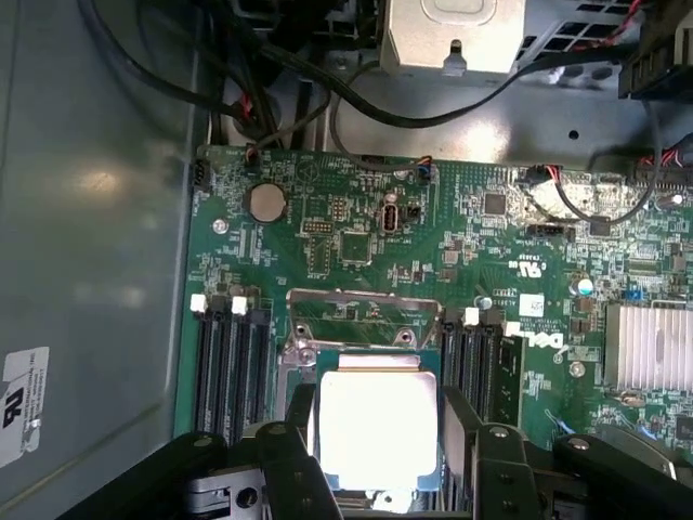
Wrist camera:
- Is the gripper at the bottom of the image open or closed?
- The gripper appears to be open, with a gap between its two fingers.
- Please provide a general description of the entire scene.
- The photo shows the interior of a metal computer chassis containing a green motherboard with a processor, dark memory slots, a finned metal heatsink and various small components. Dark cables run across the upper part of the view, and a plain grey metal panel lies on the left. Black gripper parts extend into the view from the bottom edge.
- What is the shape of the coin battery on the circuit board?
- Round and flat
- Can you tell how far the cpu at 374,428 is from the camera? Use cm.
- About 14.1 centimetres from the camera.
